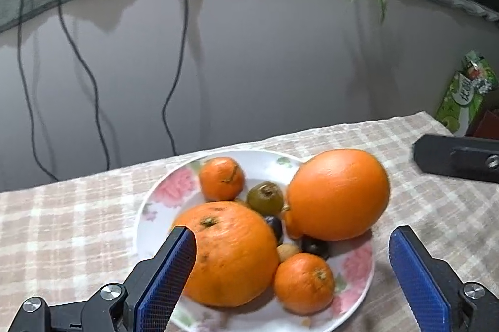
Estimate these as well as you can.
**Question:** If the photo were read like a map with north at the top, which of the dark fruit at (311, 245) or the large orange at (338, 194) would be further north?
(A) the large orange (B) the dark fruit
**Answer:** A

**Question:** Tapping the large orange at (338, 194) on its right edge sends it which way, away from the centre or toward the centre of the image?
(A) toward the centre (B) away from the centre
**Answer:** A

